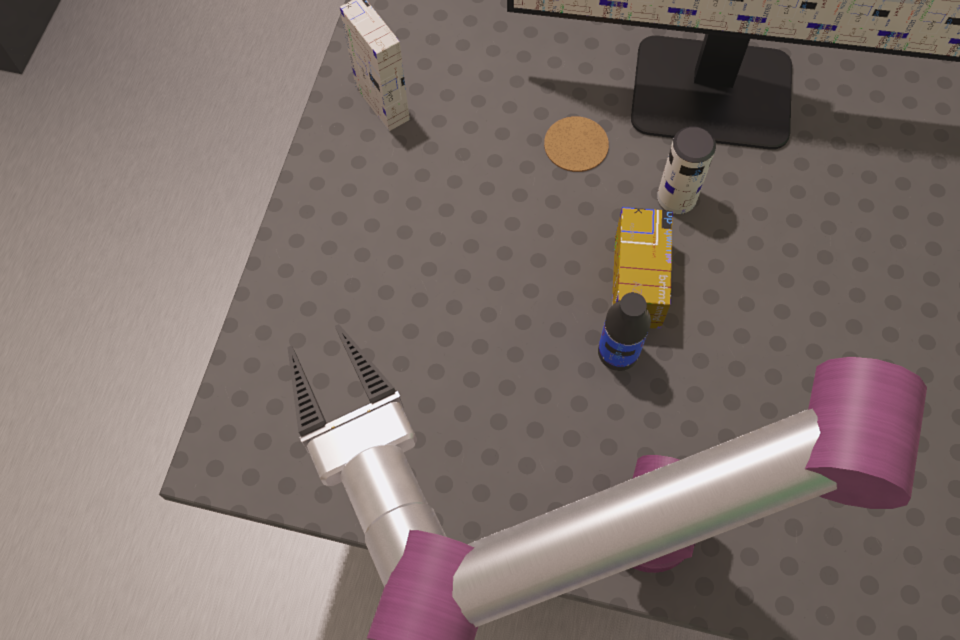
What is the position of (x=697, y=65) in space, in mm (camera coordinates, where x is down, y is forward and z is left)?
(-356, 1388, -305)

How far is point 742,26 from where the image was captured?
1.273m

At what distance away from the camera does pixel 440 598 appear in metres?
0.743

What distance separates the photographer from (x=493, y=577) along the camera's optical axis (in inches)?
29.25

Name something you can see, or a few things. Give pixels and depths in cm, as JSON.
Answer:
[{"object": "monitor", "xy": [764, 73], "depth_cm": 141.1}, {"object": "coaster", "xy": [576, 144], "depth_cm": 137.3}]

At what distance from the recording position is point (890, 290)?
1.283 metres

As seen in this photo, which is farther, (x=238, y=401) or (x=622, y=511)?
(x=238, y=401)

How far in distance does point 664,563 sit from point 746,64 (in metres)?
0.729

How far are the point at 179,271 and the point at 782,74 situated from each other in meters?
1.380

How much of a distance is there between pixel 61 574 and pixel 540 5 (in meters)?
1.435

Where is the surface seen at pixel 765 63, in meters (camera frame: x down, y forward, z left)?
(-0.367, 1.418, -0.408)

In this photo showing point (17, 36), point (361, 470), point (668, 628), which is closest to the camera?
point (361, 470)

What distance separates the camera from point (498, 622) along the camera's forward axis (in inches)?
74.73

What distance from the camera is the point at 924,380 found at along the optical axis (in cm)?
123.3

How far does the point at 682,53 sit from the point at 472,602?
0.952m

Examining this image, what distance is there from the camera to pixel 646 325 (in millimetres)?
1149

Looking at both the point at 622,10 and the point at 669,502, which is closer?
the point at 669,502

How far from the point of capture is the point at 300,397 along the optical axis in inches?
34.62
